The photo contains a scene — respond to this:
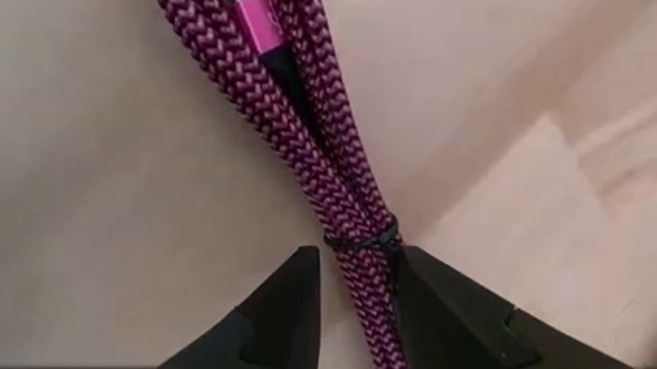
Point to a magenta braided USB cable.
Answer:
(280,42)

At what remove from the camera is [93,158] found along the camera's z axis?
0.095m

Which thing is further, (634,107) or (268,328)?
(634,107)

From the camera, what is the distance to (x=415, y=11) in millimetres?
112

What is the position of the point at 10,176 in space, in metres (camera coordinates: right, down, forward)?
(-0.059, -0.001, 0.091)

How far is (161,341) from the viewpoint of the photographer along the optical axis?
0.356 ft

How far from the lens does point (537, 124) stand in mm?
131

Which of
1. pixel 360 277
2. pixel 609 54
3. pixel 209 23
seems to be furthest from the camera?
pixel 609 54

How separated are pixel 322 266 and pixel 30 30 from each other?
0.250ft

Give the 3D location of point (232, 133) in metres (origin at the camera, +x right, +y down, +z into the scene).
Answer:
(-0.020, -0.011, 0.104)

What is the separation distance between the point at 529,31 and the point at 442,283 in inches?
2.87

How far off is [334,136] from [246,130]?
0.061 feet

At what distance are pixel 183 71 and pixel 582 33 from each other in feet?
0.329

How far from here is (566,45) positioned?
12.9cm

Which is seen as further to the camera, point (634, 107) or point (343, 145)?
point (634, 107)

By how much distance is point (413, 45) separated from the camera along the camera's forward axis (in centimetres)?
11.4

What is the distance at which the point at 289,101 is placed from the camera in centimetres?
10.0

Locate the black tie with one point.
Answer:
(387, 233)

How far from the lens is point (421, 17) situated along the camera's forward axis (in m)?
0.113
